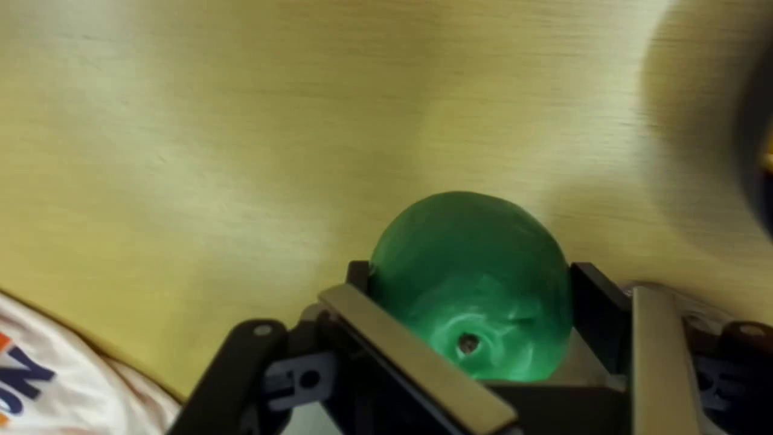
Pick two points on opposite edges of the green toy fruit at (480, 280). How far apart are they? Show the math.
Real span: about 6.9 cm
Edge pixels: (399, 215), (566, 350)
Span in pixels = sqrt((566 - 399)^2 + (350 - 215)^2) = 215 px
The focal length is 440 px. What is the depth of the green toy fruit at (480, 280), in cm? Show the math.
Distance from the camera = focal length * real span / span in pixels = 440 * 6.9 / 215 = 14.1 cm
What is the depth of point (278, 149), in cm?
29.1
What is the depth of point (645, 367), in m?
0.092
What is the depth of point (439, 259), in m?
0.133
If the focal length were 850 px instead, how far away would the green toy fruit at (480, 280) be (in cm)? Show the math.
Distance from the camera = focal length * real span / span in pixels = 850 * 6.9 / 215 = 27.3 cm
